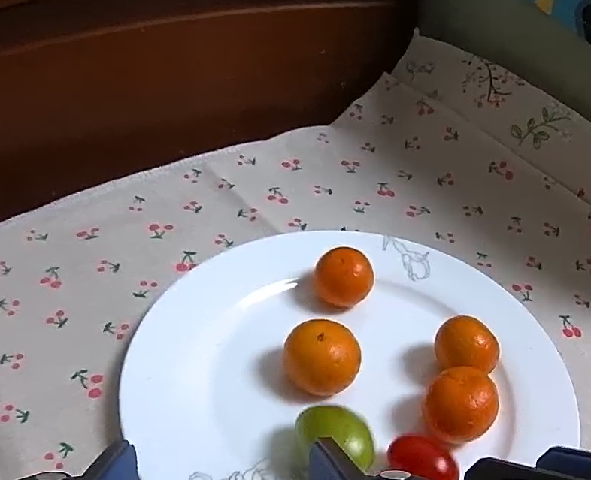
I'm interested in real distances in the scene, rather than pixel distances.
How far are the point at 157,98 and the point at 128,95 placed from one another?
0.86 inches

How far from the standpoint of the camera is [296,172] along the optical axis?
1.297ft

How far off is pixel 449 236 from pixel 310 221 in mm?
90

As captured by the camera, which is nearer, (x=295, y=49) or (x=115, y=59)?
(x=115, y=59)

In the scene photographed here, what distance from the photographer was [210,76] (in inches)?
15.59

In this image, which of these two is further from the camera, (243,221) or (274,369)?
(243,221)

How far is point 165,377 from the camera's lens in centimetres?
23.1

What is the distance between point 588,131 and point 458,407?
215mm

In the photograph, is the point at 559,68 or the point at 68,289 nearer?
the point at 68,289

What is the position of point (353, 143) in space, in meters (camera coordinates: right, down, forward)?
(0.046, -0.075, 0.431)

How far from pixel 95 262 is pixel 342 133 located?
0.726 ft

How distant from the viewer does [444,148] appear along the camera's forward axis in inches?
15.71

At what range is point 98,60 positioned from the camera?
350mm

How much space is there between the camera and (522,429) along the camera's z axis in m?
0.223

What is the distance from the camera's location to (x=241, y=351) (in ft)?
0.836

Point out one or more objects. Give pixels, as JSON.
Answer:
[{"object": "green fruit", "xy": [337, 433]}]

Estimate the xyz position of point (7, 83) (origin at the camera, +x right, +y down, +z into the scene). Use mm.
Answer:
(-185, -109, 326)

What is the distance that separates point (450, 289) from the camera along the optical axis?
290mm
